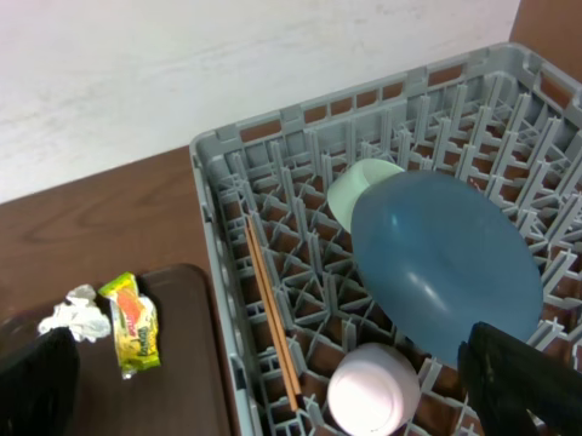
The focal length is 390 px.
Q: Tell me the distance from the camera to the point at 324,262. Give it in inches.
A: 19.2 inches
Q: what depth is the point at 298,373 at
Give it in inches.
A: 15.9 inches
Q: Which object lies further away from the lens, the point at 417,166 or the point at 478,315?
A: the point at 417,166
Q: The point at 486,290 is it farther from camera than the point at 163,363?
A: no
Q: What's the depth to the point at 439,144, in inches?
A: 22.5 inches
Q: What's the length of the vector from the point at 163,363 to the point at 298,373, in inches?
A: 6.3 inches
